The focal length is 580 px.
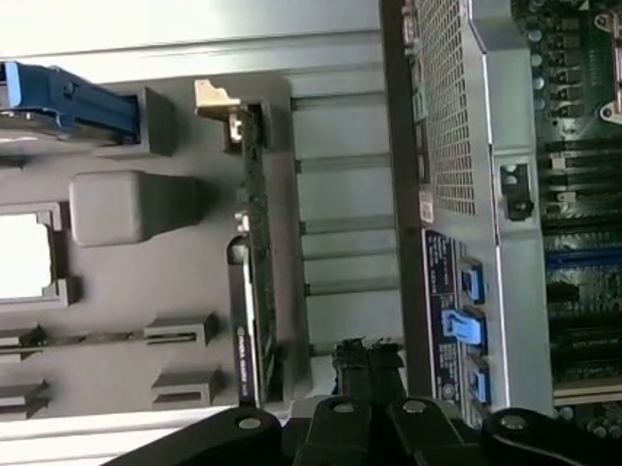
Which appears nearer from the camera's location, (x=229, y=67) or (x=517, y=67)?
(x=517, y=67)

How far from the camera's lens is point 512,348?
0.660 ft

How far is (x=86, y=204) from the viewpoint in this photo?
0.224 m

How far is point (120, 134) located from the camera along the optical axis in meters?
0.312

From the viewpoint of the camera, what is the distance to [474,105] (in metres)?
0.208

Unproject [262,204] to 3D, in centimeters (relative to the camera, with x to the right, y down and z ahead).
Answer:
(-2.6, -1.6, 32.1)

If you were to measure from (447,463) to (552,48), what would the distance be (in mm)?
311

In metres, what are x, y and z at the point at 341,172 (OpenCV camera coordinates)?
(0.020, -0.039, 0.363)

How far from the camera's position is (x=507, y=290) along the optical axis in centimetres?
19.9

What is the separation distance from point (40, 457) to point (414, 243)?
28.0 cm

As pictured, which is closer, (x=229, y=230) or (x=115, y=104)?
(x=115, y=104)

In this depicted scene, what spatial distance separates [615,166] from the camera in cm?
33.8

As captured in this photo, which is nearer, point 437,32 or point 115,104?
point 437,32

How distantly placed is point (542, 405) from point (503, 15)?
142 millimetres

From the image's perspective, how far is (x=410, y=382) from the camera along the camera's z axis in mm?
358

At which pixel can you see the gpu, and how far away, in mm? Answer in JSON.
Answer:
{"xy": [251, 264], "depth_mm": 289}

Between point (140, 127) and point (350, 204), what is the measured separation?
134mm

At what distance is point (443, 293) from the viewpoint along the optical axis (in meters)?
0.352
